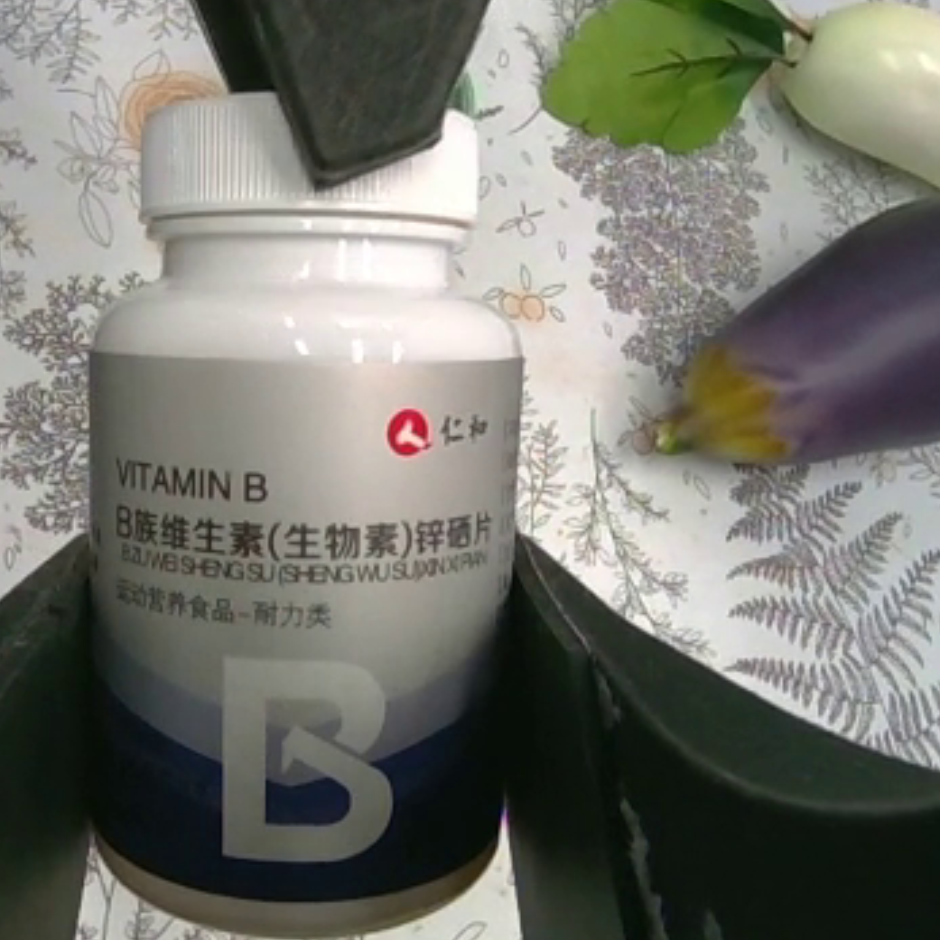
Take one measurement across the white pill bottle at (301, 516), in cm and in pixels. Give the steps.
Real size ~ 4.6 cm
Edge pixels: (90, 516), (510, 516)
Size in the image = 510 - 90 = 420 px
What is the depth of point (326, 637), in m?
0.105
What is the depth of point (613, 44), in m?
0.398
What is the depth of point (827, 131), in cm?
41.2
